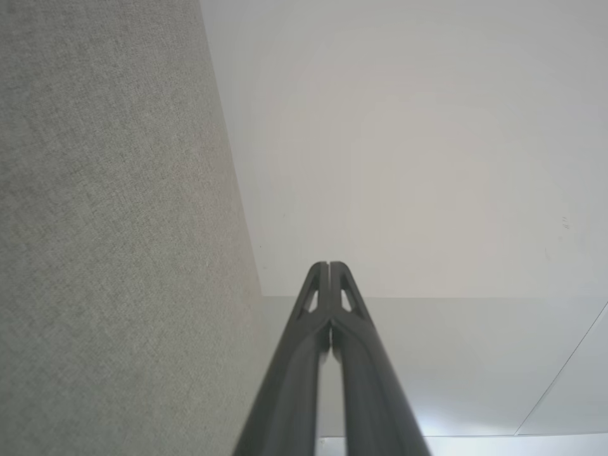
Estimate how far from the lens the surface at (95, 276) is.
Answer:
around 166 millimetres
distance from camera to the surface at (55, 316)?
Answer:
around 145 millimetres
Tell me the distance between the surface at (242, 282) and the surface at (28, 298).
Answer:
around 277 millimetres
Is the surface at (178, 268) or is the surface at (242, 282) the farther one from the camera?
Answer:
the surface at (242, 282)
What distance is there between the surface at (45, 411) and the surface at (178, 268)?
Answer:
around 116 millimetres
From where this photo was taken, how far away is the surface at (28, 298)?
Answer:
around 133 millimetres
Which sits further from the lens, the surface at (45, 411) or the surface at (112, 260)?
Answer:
the surface at (112, 260)
